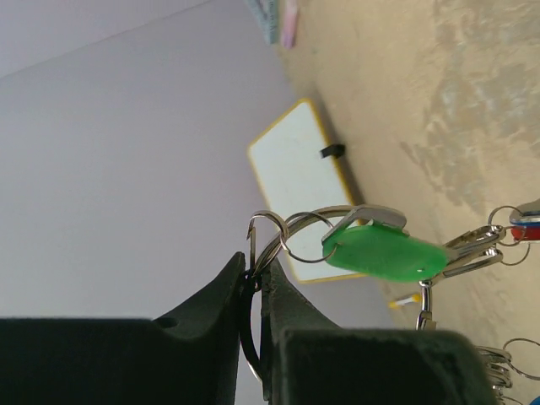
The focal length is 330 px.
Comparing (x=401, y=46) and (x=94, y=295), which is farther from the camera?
(x=94, y=295)

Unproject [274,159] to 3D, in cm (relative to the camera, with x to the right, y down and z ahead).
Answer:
(0.1, -8.6, 61.9)

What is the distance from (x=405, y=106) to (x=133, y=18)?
28.38 inches

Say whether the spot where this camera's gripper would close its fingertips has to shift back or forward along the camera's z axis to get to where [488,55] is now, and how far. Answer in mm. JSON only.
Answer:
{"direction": "forward", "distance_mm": 39}

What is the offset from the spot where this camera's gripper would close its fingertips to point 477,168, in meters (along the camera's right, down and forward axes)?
(0.154, -0.052, 0.086)

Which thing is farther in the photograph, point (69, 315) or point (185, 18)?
point (185, 18)

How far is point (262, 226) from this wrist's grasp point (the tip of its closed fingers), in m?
0.543

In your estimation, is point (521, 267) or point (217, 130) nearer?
point (521, 267)

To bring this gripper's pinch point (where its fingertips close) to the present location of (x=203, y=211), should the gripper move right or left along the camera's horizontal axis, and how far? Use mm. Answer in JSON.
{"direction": "left", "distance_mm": 141}

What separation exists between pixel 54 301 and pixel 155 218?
0.266m

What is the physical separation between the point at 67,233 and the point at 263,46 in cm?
60.1

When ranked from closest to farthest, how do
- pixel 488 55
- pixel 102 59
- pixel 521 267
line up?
pixel 488 55 → pixel 521 267 → pixel 102 59

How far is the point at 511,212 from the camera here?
216 millimetres

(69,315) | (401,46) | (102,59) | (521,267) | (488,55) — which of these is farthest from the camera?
(102,59)

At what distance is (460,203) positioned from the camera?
0.885 ft

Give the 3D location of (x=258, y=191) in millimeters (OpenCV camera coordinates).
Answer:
(-33, -30, 699)

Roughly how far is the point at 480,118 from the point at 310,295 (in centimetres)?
51.3

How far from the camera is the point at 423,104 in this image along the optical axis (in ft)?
0.879

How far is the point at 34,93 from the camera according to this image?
0.753m

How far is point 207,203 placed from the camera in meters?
0.696

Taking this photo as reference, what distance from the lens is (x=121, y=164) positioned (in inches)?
28.18

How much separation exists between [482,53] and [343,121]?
28.2cm

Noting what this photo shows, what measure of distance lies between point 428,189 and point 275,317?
280 millimetres

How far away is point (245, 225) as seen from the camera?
686 millimetres

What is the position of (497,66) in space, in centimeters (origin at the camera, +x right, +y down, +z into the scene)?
(12.7, -7.9, 18.4)

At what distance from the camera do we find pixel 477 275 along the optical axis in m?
0.285

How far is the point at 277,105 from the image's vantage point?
73.3 cm
